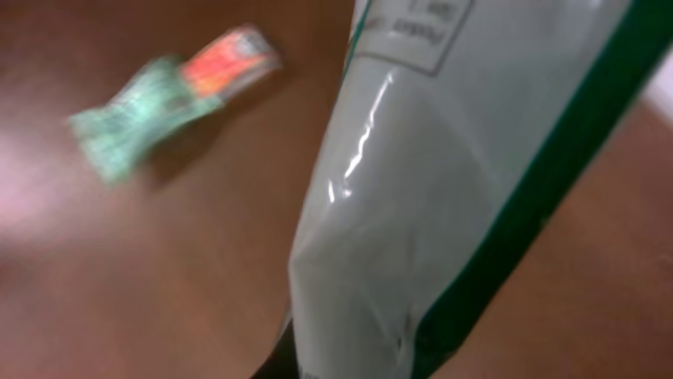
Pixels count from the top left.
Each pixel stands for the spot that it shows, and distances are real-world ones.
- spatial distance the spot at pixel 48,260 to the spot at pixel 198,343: 18.1 centimeters
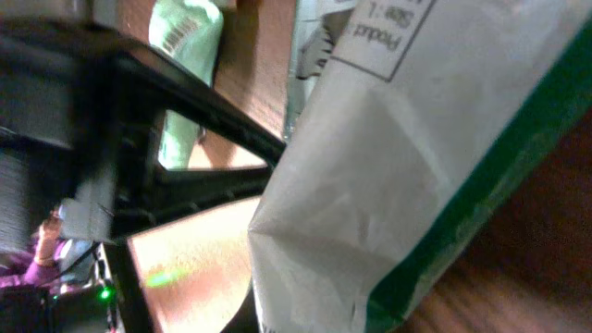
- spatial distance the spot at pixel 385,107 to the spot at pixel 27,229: 10.6 centimeters
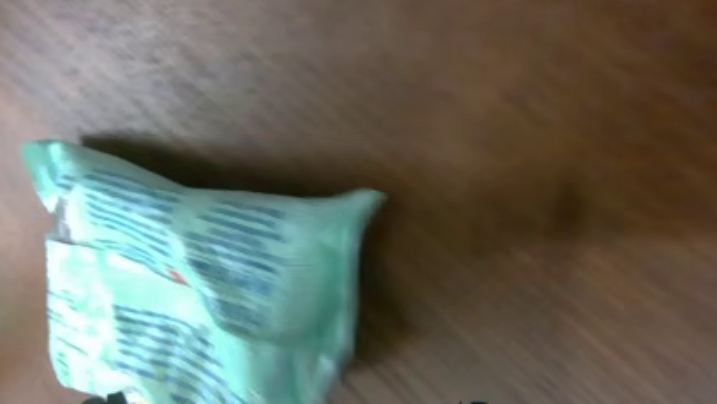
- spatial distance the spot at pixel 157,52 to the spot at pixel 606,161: 11.0 centimeters
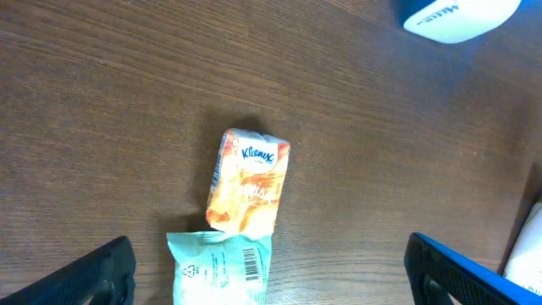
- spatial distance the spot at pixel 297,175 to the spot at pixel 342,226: 7.7 centimeters
